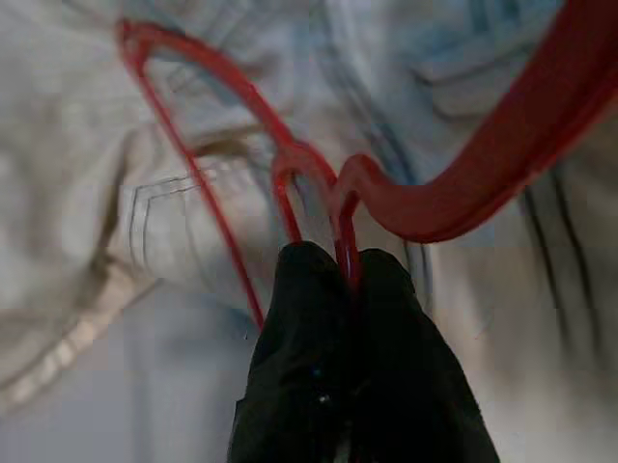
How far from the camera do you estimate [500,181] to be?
6.4cm

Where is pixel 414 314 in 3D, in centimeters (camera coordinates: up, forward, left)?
(-1.5, 6.8, -1.8)

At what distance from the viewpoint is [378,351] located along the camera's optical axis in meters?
0.062

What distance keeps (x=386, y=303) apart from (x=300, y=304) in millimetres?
15

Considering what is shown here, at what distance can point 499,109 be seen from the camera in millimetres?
68

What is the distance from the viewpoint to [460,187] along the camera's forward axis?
0.067 metres

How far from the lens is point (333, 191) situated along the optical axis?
0.090 meters

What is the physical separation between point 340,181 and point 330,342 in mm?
37

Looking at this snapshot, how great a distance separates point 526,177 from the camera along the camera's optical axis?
0.063 m

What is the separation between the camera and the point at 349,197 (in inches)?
3.21

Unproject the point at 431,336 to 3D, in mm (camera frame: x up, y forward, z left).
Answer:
(-18, 66, -20)

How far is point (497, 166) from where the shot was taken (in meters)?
0.065

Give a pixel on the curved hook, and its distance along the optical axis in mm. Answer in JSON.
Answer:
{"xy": [502, 165], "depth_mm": 64}

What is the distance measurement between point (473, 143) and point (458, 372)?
0.039 meters
